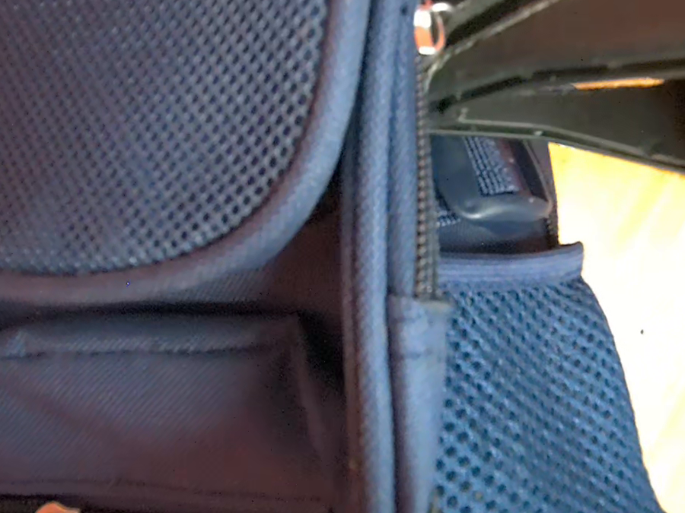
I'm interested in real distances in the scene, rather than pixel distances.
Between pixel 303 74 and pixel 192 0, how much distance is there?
0.022 metres

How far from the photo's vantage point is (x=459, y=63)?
0.292ft

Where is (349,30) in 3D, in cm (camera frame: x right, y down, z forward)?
(0.1, -2.9, 6.9)

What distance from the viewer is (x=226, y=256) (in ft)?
0.239

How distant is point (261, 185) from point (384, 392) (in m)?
0.031

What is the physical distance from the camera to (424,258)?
0.238 ft

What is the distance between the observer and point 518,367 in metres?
0.105

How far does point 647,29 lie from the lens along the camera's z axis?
6.7 centimetres

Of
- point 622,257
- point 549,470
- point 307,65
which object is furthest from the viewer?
point 622,257

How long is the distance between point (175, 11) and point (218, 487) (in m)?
0.085

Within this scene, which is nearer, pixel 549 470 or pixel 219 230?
pixel 219 230

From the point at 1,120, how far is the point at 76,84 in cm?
1.5

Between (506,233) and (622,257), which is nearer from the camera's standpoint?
(506,233)

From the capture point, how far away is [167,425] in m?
0.110

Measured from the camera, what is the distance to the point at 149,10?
79mm

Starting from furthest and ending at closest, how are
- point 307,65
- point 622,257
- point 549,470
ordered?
1. point 622,257
2. point 549,470
3. point 307,65

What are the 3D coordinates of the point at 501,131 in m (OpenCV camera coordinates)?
(0.034, -0.025, 0.106)

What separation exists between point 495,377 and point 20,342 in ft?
0.325

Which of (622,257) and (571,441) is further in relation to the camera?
(622,257)

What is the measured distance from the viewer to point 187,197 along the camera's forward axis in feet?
0.246

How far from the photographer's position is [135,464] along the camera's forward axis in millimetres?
113

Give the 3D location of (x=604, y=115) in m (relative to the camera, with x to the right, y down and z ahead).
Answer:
(0.054, -0.027, 0.100)

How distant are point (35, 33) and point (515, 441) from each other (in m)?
0.109
